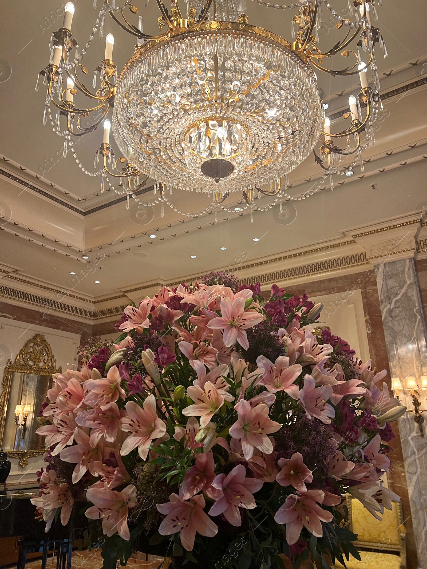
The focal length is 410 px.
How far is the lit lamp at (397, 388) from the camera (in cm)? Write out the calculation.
Opposite edges: (397, 377), (397, 399)
True span ~ 23.8 cm
Span in the image = 399 - 377 = 22 px
Distance = focal length * true span / span in the image = 410 * 23.8 / 22 = 443.5 cm
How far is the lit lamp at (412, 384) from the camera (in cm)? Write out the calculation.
Opposite edges: (407, 376), (414, 395)
True span ~ 21.6 cm
Span in the image = sqrt((414 - 407)**2 + (395 - 376)**2) = 20 px
Distance = focal length * true span / span in the image = 410 * 21.6 / 20 = 442.8 cm
